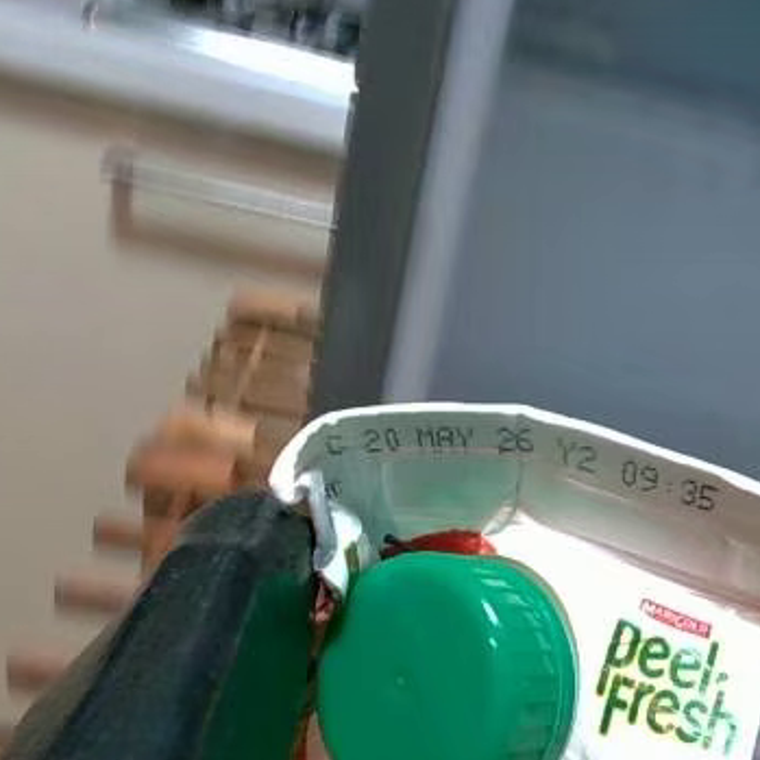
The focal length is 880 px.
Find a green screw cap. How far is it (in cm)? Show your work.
Position in the image: (443, 684)
Opposite edges: (317, 681), (576, 692)
Size in pixels = sqrt((576 - 317)^2 + (692 - 681)^2) = 259 px
Real size ≈ 2.6 cm
Depth = focal length * real size / size in pixels = 880 * 2.6 / 259 = 8.8 cm
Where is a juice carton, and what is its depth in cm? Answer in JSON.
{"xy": [549, 689], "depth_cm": 8.5}
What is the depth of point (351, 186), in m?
0.23
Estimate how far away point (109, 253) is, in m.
0.67
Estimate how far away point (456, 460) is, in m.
0.10
